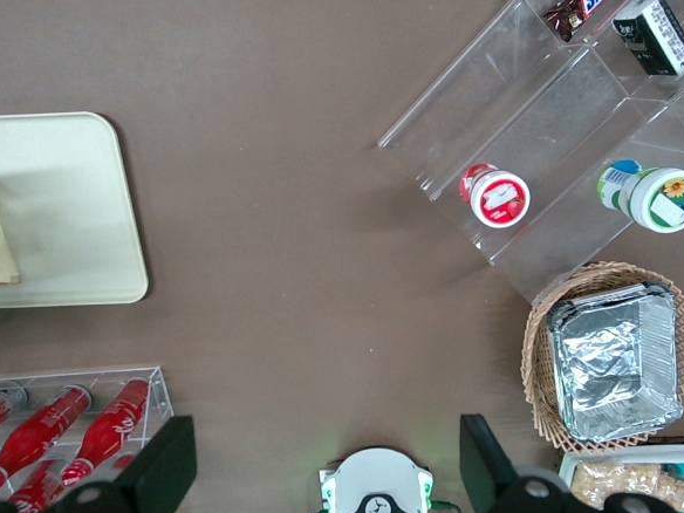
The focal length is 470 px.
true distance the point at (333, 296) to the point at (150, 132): 315mm
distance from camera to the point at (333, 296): 656mm
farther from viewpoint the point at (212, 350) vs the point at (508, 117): the point at (212, 350)
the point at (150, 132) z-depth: 591mm
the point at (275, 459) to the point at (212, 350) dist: 216mm
